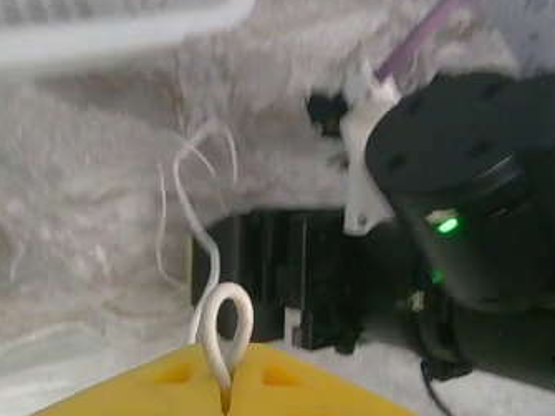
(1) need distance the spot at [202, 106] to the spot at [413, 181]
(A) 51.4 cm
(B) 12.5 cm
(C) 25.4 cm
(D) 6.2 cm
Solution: C
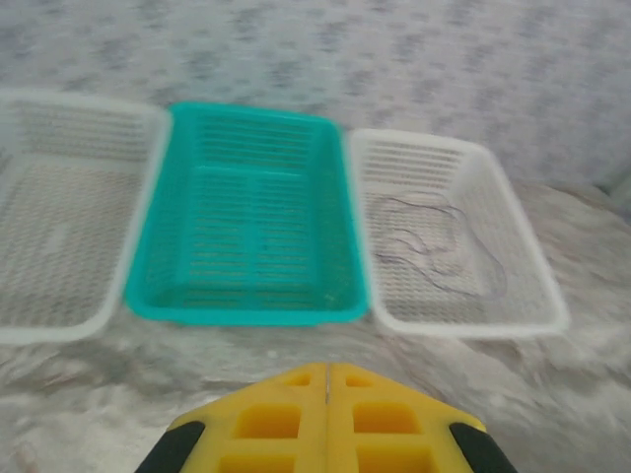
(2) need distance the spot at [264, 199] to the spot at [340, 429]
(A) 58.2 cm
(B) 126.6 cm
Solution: A
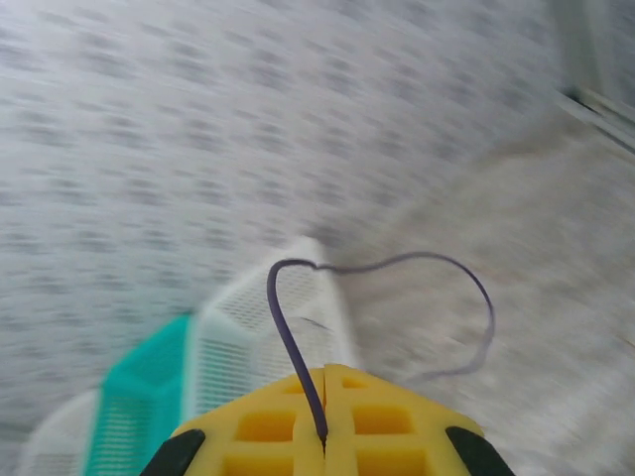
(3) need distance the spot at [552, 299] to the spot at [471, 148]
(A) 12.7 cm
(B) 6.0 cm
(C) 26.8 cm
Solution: C
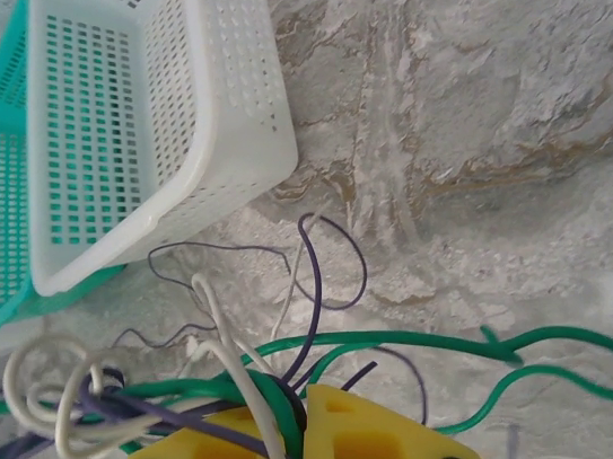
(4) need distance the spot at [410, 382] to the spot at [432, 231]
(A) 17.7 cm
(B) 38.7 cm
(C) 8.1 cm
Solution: C
